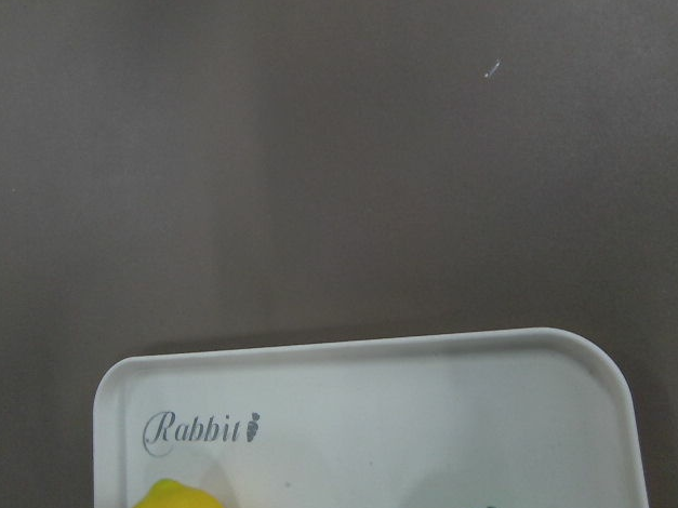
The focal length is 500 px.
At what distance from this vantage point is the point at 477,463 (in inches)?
9.57

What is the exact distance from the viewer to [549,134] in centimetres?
24.9

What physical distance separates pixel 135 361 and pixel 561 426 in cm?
24.9

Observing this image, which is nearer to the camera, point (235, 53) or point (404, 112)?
point (404, 112)

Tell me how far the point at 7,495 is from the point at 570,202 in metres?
0.428

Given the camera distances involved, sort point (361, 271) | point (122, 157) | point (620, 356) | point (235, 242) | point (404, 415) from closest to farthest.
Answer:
point (620, 356)
point (404, 415)
point (361, 271)
point (235, 242)
point (122, 157)

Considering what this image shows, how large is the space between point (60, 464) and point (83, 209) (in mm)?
181

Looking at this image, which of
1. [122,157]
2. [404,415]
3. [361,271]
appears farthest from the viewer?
[122,157]

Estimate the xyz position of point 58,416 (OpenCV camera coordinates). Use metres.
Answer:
(-0.199, 0.116, 0.354)

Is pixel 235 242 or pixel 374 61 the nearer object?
pixel 374 61

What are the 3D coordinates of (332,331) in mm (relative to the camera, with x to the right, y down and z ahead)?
(-4, 44, 282)

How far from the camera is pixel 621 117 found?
0.238 metres

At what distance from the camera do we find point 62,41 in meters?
0.397

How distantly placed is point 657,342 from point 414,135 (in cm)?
15.5

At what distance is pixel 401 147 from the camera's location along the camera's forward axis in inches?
10.97

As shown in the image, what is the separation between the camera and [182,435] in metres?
0.311

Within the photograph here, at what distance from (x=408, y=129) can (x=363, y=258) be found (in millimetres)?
76

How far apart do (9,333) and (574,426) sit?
0.394 m

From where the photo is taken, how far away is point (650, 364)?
22.2 centimetres

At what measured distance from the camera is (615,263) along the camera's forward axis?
9.13 inches

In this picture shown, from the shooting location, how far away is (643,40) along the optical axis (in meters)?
0.238

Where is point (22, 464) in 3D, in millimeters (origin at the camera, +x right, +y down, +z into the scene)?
(-231, 153, 363)

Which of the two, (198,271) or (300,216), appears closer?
(300,216)
